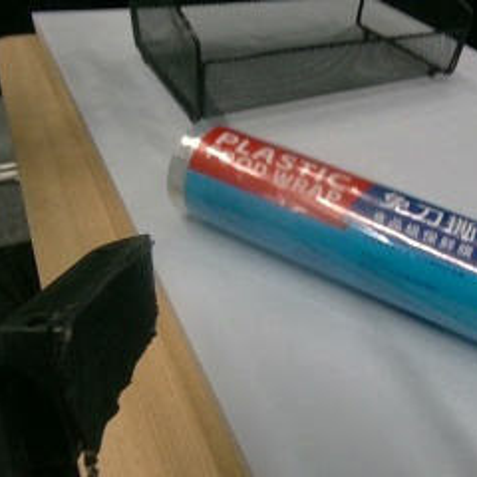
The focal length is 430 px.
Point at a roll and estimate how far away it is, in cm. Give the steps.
Position in the image: (336, 229)
Edges: (346, 286), (388, 189)
Span in the image = sqrt((388 - 346)**2 + (286 - 189)**2) = 106 px
Actual span ~ 5.7 cm
Depth = focal length * actual span / span in the image = 430 * 5.7 / 106 = 23.1 cm
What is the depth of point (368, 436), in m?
0.196
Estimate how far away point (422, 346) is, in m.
0.234
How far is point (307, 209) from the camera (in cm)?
22.9
